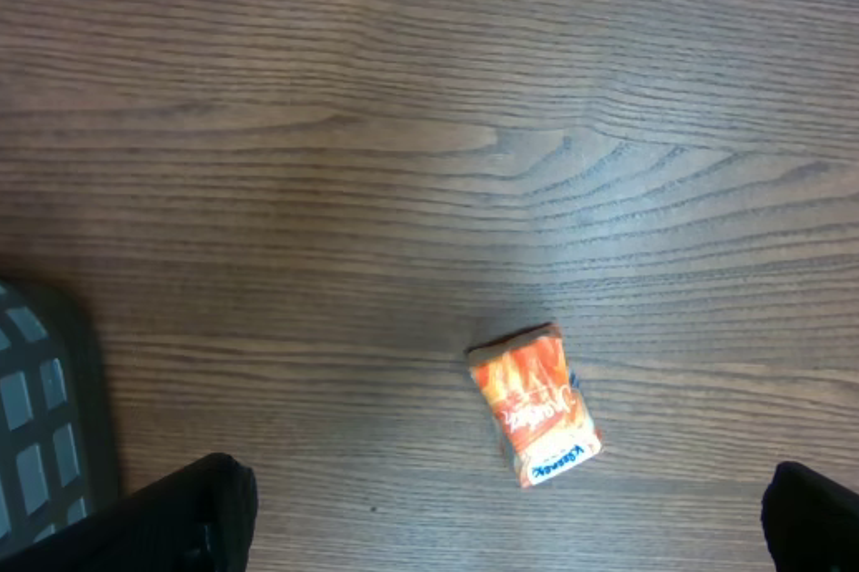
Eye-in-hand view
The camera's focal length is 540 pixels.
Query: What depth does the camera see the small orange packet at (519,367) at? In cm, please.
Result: Estimated at 28 centimetres.
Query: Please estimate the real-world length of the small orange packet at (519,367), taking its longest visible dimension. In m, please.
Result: My estimate is 0.08 metres.
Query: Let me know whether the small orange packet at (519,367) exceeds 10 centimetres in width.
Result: No
